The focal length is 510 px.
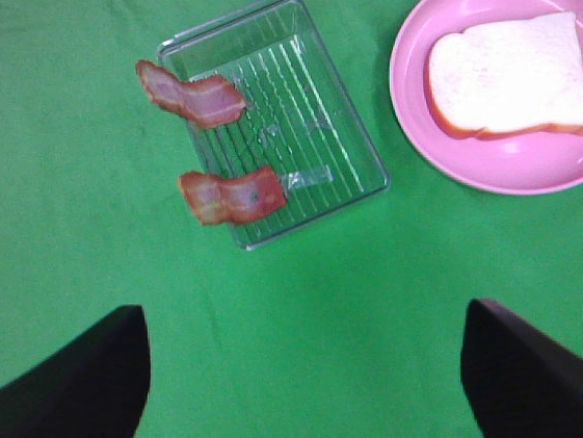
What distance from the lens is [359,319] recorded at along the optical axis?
1.418 ft

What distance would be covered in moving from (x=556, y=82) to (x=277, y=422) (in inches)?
14.36

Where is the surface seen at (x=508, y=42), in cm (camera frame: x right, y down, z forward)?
(18.7, -15.2, 43.7)

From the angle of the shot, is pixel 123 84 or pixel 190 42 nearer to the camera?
pixel 190 42

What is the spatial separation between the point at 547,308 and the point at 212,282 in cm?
28.0

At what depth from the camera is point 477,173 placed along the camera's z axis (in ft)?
1.41

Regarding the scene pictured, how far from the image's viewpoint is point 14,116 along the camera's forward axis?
1.596 feet

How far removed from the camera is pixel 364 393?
42.2cm

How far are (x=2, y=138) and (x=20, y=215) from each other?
0.251 ft

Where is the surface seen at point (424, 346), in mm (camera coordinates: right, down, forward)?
(110, 105, 425)

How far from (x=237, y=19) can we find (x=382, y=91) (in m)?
0.14

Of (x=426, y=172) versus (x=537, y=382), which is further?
(x=426, y=172)

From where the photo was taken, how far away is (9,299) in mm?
458

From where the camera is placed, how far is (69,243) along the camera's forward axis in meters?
0.46

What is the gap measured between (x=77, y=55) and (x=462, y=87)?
0.36 metres

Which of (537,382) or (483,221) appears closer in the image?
(537,382)

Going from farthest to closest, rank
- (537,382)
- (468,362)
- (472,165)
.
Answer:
(472,165)
(468,362)
(537,382)

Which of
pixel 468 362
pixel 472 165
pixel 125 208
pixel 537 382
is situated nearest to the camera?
pixel 537 382

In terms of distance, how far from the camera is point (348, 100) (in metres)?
0.42

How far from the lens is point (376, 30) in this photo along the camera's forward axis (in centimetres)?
47.4

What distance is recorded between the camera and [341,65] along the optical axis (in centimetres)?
47.1

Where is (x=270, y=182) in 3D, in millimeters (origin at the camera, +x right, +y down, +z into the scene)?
(-18, -32, 451)

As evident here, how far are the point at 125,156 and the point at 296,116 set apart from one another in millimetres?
161
